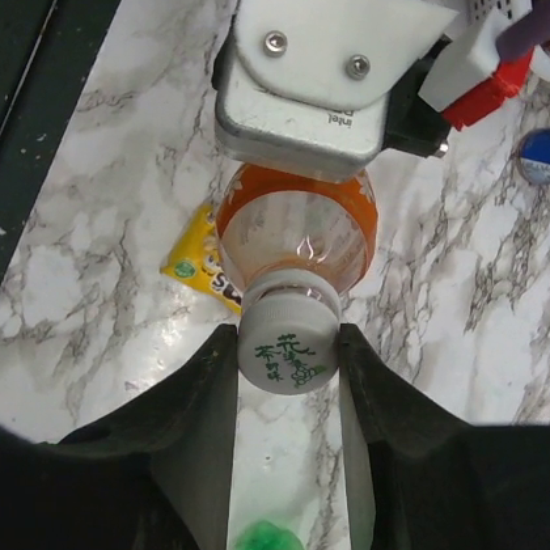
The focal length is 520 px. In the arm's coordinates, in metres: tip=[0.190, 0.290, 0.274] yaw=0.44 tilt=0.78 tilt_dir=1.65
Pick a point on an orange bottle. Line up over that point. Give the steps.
Orange bottle: at (295, 233)
Where the gripper would land: (290, 336)
Error right in the picture ≈ 0.007 m
Error up in the picture ≈ 0.029 m
Picture right, in the arm's axes = (cos(yaw), sin(yaw)) = (cos(0.44), sin(0.44)) = (0.905, 0.426)
Picture up, in the arm's axes = (-sin(yaw), cos(yaw)) = (-0.426, 0.905)
Move = error right × picture right + error up × picture up = 0.007 × (0.905, 0.426) + 0.029 × (-0.426, 0.905) = (-0.006, 0.029) m
Target = tip + move = (0.190, 0.290) + (-0.006, 0.029) = (0.184, 0.319) m
Distance to move = √((-0.006)² + 0.029²) = 0.030 m
Lined up before moving (within 0.02 m)? 0.030 ≥ 0.02, so no
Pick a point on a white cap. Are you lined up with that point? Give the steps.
White cap: at (288, 330)
Where the gripper would land: (290, 336)
Error right in the picture ≈ -0.005 m
Error up in the picture ≈ 0.007 m
Picture right, in the arm's axes = (cos(yaw), sin(yaw)) = (cos(0.44), sin(0.44)) = (0.905, 0.426)
Picture up, in the arm's axes = (-sin(yaw), cos(yaw)) = (-0.426, 0.905)
Move = error right × picture right + error up × picture up = -0.005 × (0.905, 0.426) + 0.007 × (-0.426, 0.905) = (-0.008, 0.004) m
Target = tip + move = (0.190, 0.290) + (-0.008, 0.004) = (0.182, 0.294) m
Distance to move = √((-0.008)² + 0.004²) = 0.009 m
Lined up (within 0.02 m)? 0.009 < 0.02, so yes
